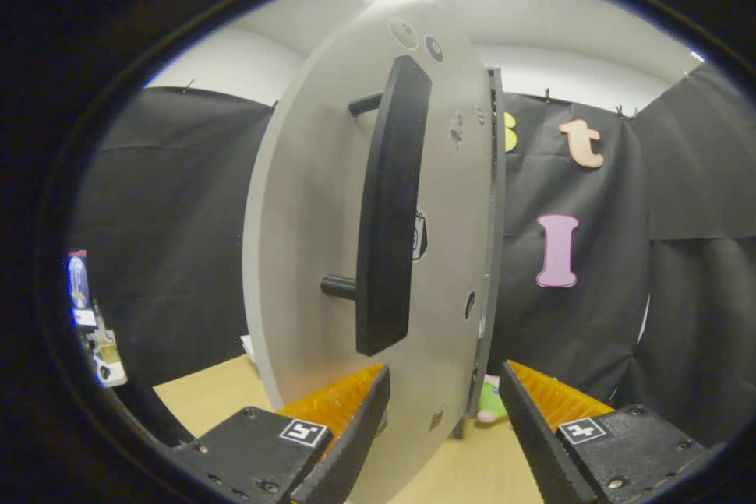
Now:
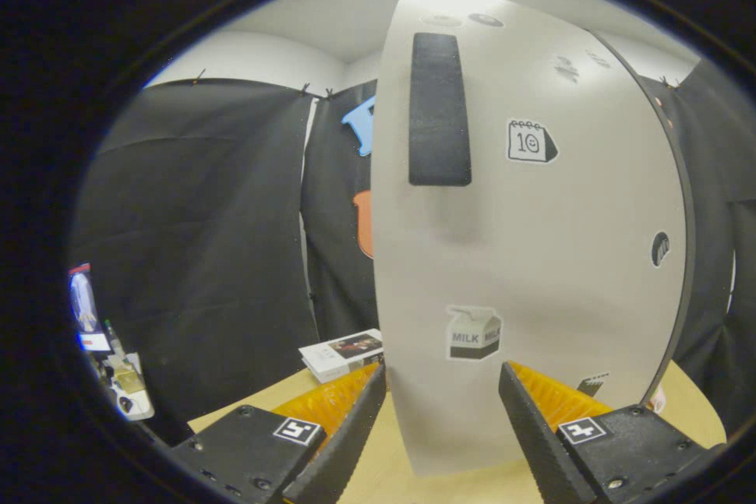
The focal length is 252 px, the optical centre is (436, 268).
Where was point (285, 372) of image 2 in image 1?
[230, 356]
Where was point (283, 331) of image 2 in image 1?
[232, 320]
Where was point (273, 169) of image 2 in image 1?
[236, 179]
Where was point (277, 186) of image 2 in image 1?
[238, 195]
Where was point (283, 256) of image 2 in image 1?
[236, 257]
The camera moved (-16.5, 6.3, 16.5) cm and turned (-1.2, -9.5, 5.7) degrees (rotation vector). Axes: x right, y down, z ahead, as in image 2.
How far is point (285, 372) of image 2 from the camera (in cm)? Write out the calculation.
Same point in image 1: (230, 356)
Lens distortion: too large to triangulate
Estimated depth ≈ 85.6 cm
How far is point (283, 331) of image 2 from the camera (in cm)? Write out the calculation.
Same point in image 1: (232, 320)
Lens distortion: too large to triangulate
Estimated depth ≈ 88.9 cm
